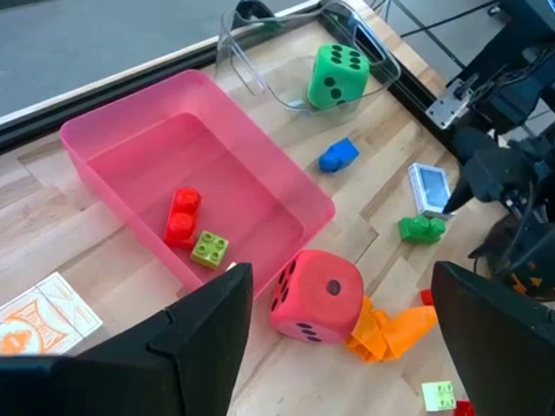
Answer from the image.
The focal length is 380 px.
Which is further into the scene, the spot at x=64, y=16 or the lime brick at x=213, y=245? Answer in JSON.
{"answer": "spot at x=64, y=16"}
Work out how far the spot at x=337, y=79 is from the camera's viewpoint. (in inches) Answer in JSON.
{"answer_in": 21.6}
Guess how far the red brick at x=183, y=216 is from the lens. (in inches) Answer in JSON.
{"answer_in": 16.3}
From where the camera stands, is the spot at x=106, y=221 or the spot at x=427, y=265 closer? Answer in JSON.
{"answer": "spot at x=106, y=221"}
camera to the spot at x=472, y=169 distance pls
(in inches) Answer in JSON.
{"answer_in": 14.9}
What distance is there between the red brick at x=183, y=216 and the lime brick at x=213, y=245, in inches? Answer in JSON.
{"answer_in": 1.8}
